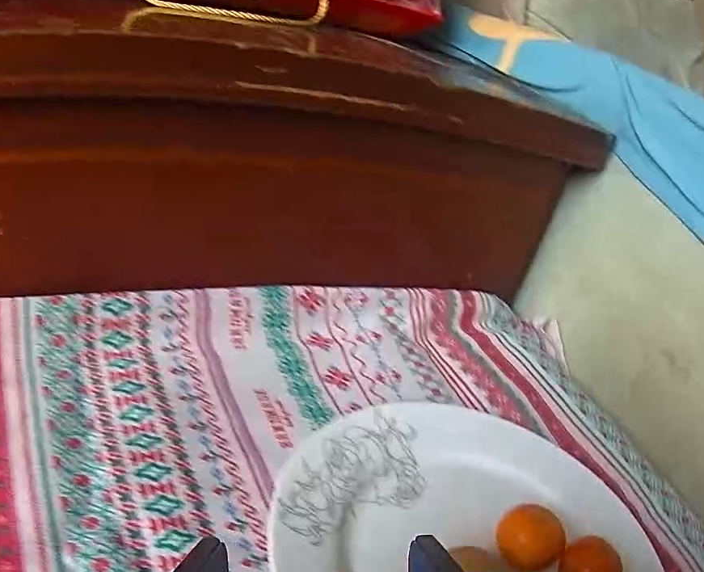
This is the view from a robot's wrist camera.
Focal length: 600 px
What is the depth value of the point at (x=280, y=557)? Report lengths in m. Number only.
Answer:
0.210
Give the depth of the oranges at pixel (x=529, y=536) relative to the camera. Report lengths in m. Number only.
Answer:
0.243
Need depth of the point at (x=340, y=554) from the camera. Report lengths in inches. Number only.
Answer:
9.0
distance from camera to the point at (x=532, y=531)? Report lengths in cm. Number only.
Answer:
24.5
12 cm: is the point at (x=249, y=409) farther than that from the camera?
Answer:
yes
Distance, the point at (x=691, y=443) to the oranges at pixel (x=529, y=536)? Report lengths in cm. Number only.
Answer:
18.6
